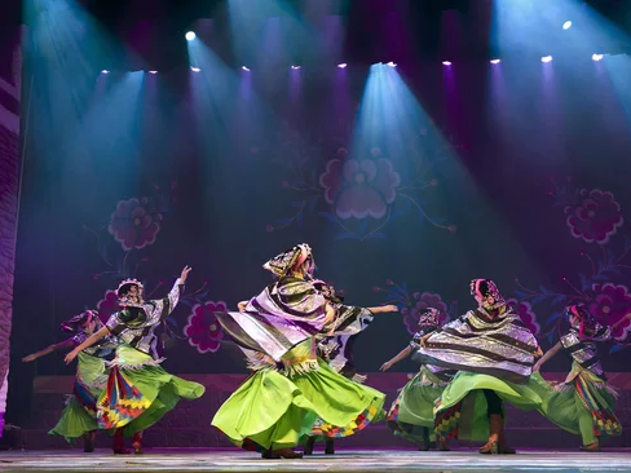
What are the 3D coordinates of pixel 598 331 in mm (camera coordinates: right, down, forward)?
(2849, 959, 9694)

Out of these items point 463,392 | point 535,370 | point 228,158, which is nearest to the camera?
point 463,392

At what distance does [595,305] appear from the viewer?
405 inches

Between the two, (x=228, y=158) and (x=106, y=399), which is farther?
(x=228, y=158)

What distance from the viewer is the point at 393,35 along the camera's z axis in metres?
9.64

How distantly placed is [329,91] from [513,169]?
2248 millimetres

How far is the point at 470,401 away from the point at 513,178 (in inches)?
123

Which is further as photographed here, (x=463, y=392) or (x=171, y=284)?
(x=171, y=284)

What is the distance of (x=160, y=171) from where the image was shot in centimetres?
1113

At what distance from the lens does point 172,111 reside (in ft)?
36.5

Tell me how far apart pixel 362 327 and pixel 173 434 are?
3568 mm

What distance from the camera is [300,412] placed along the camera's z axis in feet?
22.4

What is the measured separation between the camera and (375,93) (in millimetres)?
10774

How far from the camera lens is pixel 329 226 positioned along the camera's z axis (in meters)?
10.8

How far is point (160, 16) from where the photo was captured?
30.5ft

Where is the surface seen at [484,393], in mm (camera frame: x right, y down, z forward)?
(1437, 1338, 8211)

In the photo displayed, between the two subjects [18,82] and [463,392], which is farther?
[18,82]

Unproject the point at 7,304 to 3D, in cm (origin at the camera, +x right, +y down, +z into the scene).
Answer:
(-343, 76, 1089)

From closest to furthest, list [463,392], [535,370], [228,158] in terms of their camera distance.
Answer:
[463,392] → [535,370] → [228,158]

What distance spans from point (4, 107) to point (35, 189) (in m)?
0.98

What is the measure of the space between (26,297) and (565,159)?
621 cm

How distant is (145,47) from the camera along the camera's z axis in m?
9.95

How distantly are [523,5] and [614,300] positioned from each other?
130 inches
